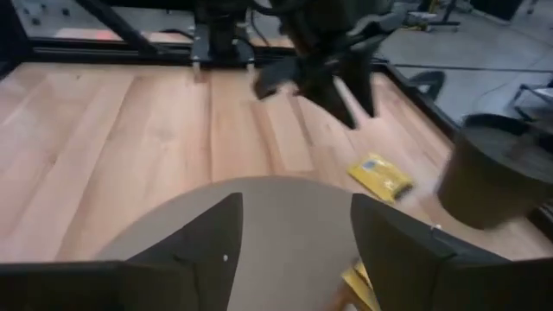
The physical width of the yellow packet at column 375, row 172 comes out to 0.066 m.
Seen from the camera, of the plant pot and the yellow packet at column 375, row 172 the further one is the yellow packet.
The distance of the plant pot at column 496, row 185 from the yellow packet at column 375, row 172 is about 0.131 m.
